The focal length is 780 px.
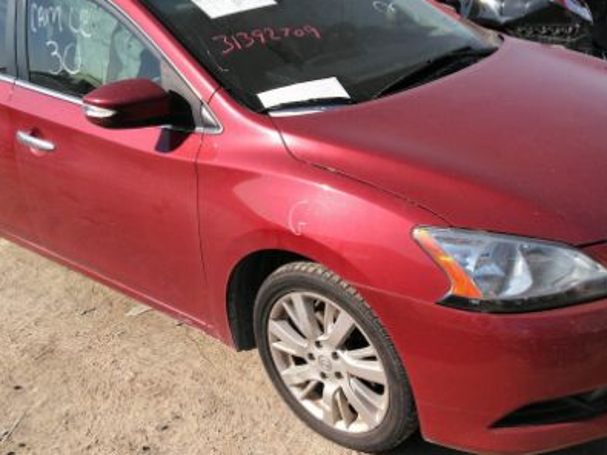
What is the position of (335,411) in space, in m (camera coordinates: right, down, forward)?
(0.11, 0.62, 2.65)

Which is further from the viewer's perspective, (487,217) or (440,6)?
(440,6)

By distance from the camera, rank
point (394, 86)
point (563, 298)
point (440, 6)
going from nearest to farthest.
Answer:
point (563, 298) < point (394, 86) < point (440, 6)

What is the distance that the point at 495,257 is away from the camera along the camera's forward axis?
6.95 feet

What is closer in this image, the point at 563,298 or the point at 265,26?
the point at 563,298

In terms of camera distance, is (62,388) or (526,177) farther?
(62,388)

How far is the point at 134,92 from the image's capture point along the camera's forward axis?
262cm

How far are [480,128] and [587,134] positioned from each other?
369 millimetres

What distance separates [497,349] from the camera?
2.10 meters

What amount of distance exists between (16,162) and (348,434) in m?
1.88

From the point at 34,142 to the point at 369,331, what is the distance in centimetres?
173

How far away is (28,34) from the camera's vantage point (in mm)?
3373

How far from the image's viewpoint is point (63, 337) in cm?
357

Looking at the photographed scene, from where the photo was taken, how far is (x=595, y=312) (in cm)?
207

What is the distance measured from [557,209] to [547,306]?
0.29 m

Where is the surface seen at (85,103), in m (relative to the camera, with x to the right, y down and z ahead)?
(-0.73, -0.42, 2.65)

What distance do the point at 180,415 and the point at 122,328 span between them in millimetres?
769

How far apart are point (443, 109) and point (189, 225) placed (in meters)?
0.97

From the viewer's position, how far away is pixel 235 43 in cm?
287

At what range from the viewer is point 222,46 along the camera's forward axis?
2837 mm

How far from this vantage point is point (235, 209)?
256cm

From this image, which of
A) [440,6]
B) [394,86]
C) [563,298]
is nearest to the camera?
[563,298]

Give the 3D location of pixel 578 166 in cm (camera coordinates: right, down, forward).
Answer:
(85, -19, 236)
